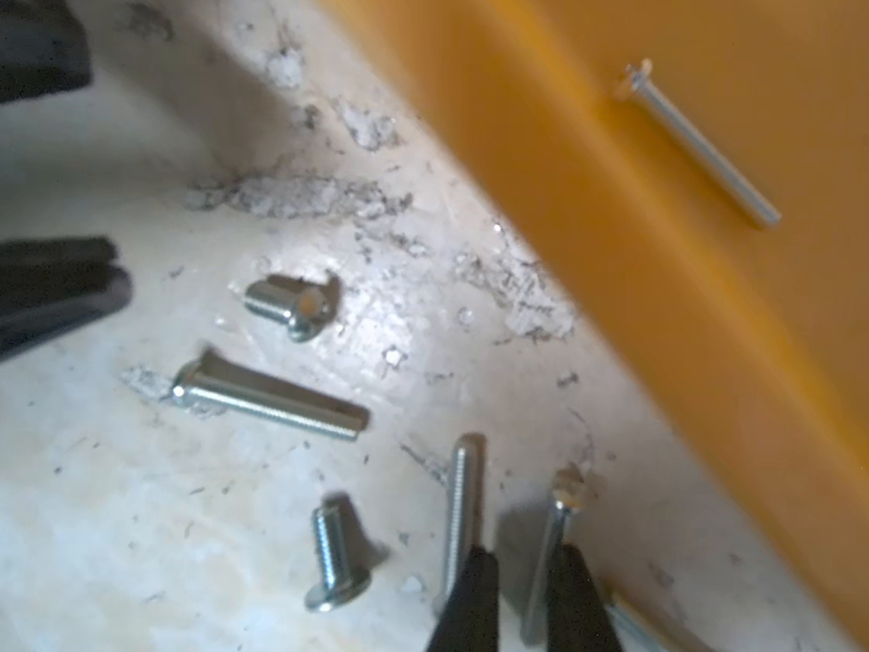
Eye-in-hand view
> offset fingertips→the small screw located at <285, 300>, gripper frame, all three axes
Use a full sentence.
The displacement from the fingertips to the small screw located at <285, 300> in the end-effector frame is 3.6 cm to the left, 4.6 cm up and 1.5 cm forward.
